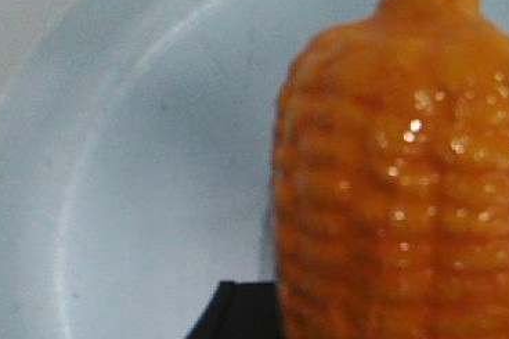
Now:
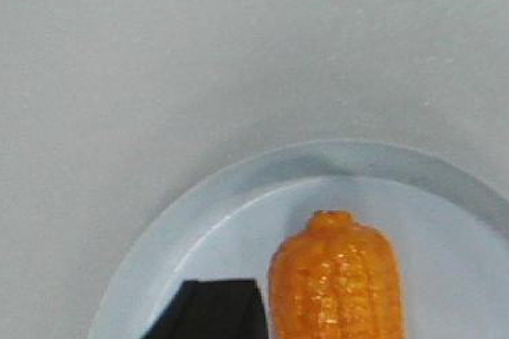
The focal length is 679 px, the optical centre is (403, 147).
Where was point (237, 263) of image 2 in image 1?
[241, 76]
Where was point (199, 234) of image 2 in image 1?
[179, 14]
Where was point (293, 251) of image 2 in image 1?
[352, 52]
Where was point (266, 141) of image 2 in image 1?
out of view
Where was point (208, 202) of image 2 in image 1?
out of view
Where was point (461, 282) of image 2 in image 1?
out of view
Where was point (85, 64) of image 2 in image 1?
out of view
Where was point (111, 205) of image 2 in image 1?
out of view
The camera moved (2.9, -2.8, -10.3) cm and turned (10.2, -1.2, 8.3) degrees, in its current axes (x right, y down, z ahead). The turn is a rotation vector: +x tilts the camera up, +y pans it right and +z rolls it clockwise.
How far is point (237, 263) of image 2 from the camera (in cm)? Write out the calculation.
Same point in image 1: (241, 76)
Lens distortion: small
Without the rotation = (241, 76) rotated by (-10.2, 1.2, -8.3) degrees = (256, 220)
Shift in y = 220 − 263 = -43 px
Pixels from centre = 220 − 147 = 73 px
Depth = (focal length × move down − pixels from centre × move ahead) / shift = (679 × (-2.8) − 73 × (-10.3)) / (-43) = (-1901.2 − (-751.9)) / (-43) = -1149.3 / (-43) = 26.7 cm
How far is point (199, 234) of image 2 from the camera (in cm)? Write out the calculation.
Same point in image 1: (179, 14)
Lens distortion: small
Without the rotation = (179, 14) rotated by (-10.2, 1.2, -8.3) degrees = (190, 168)
Shift in y = 168 − 234 = -66 px
Pixels from centre = 168 − 147 = 21 px
Depth = (focal length × move down − pixels from centre × move ahead) / shift = (679 × (-2.8) − 21 × (-10.3)) / (-66) = (-1901.2 − (-216.3)) / (-66) = -1684.9 / (-66) = 25.5 cm
